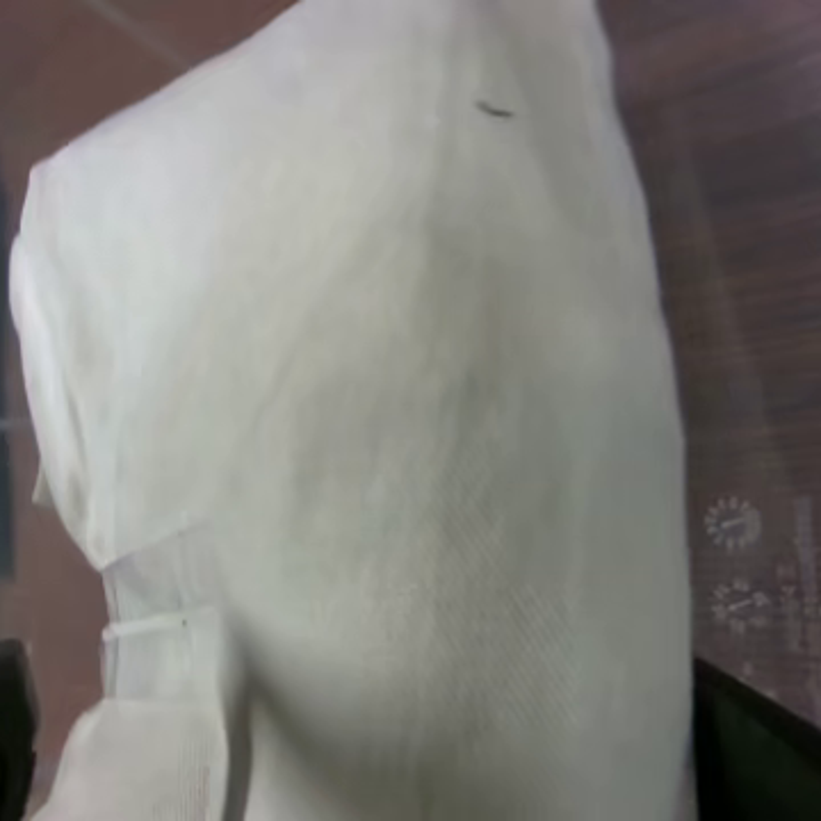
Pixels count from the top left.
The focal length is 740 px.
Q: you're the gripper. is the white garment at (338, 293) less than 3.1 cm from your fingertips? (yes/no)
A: No
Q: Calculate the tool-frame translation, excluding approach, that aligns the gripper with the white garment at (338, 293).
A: Left 0.2 cm and up 4.5 cm
